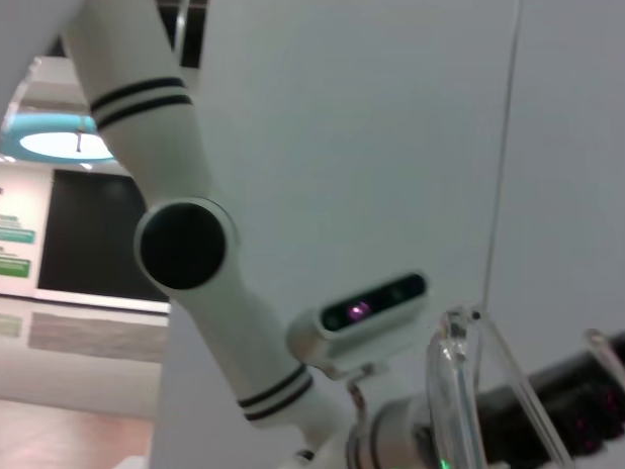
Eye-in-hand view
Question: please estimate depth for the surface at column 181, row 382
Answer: The depth is 78.6 centimetres.

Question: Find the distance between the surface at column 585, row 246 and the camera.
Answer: 70.7 centimetres or so.

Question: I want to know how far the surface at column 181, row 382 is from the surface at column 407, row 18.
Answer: 53.5 centimetres

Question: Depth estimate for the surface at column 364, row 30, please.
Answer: Maybe 75.9 centimetres.

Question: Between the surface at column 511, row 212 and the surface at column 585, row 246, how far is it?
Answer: Just about 9.0 centimetres.

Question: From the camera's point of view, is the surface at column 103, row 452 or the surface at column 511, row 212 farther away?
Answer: The surface at column 103, row 452 is the more distant one.

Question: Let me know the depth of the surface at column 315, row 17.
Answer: Maybe 77.1 centimetres.

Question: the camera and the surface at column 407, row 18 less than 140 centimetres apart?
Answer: Yes.

